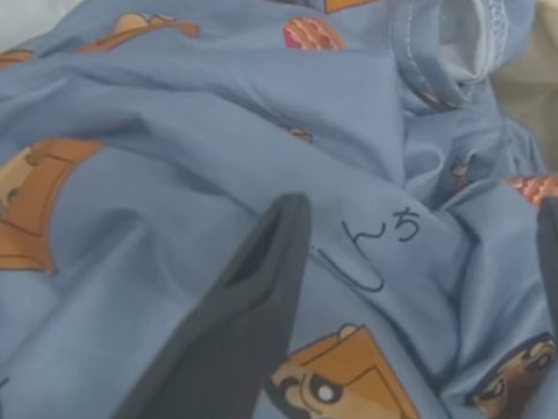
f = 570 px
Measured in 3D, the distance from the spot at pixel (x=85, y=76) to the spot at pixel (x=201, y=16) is 3.1 cm.
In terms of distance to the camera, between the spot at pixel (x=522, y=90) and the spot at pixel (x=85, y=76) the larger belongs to the spot at pixel (x=522, y=90).
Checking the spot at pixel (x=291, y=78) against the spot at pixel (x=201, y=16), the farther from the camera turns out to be the spot at pixel (x=201, y=16).
